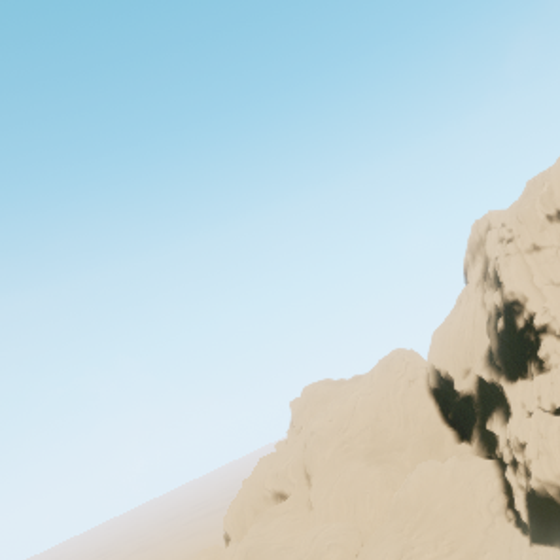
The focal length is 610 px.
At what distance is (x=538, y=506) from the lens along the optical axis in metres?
63.4

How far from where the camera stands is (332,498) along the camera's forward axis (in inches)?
3281

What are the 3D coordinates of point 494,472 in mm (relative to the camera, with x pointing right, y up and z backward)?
(25537, -21589, -73421)

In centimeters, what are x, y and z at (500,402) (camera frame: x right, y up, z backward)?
(2647, -1378, -7281)

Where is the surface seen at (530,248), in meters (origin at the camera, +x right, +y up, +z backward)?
(26.22, 3.49, -60.64)

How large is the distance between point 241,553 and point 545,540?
35.8 meters

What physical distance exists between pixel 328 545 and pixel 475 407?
81.1ft

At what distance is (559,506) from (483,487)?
12782mm

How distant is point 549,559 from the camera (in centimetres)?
6267

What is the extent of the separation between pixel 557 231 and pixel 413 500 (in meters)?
36.6

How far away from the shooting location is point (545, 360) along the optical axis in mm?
61959

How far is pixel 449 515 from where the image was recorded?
72.5m

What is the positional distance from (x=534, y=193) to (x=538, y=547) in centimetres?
3544

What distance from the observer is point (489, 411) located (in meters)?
76.6

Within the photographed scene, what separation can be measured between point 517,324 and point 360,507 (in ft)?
106

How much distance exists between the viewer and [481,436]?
8081 centimetres

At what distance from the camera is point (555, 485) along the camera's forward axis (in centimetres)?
5862

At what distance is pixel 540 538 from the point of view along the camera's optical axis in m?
63.9
